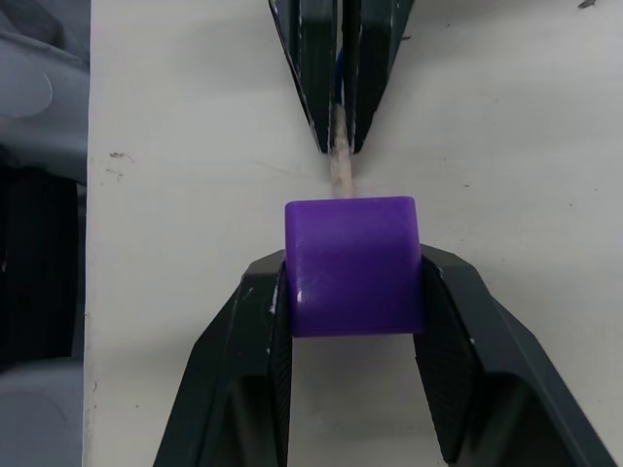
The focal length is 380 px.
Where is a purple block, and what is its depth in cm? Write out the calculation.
Location: (353, 257)
Edges: (351, 200), (356, 334)
Span in pixels = √((356 − 351)² + (334 − 200)²) = 134 px
Real span ≈ 2.8 cm
Depth = focal length × real span ÷ span in pixels = 380 × 2.8 ÷ 134 = 7.9 cm
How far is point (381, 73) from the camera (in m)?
0.094
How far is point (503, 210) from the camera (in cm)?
10.7
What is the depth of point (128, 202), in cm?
11.1
